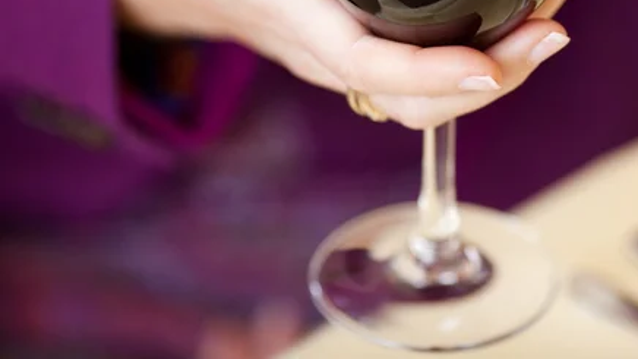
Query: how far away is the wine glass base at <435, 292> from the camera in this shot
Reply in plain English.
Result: The distance from the camera to the wine glass base at <435, 292> is 0.498m.
